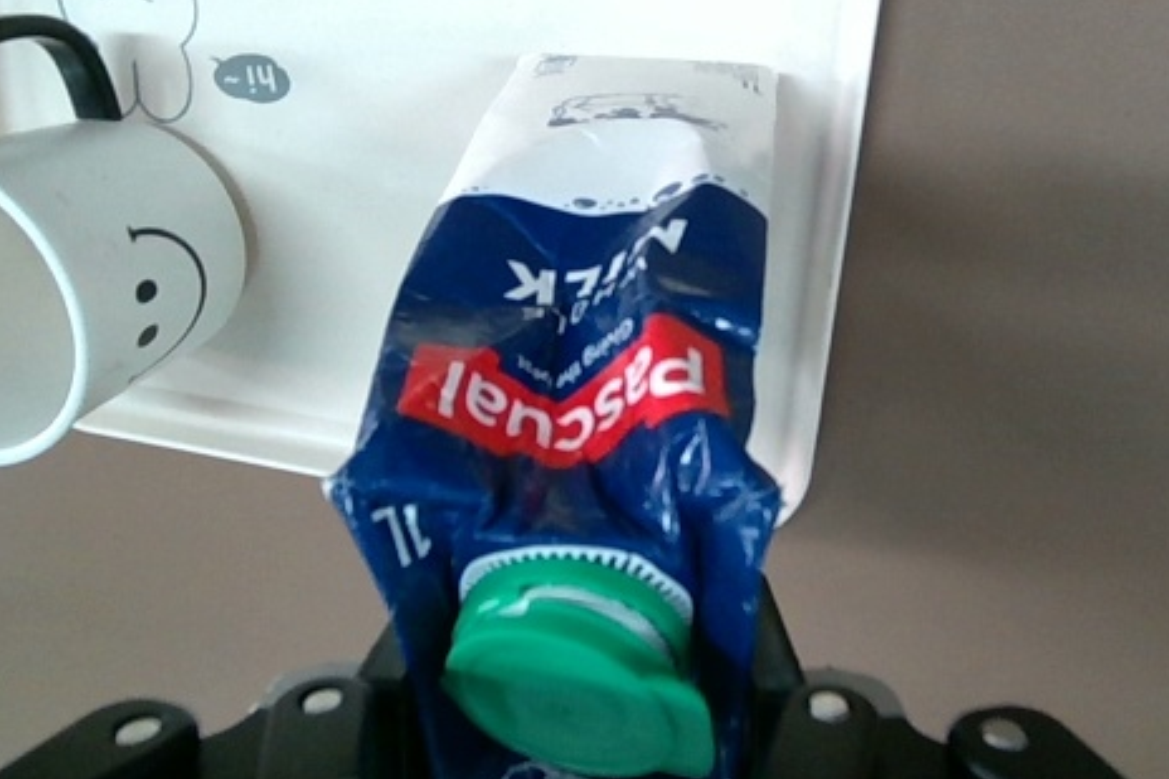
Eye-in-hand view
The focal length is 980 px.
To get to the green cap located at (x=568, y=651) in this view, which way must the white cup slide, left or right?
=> right
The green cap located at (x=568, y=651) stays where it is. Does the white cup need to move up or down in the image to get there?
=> down
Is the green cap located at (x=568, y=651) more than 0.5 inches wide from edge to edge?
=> yes
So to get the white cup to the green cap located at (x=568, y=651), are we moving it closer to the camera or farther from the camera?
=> closer
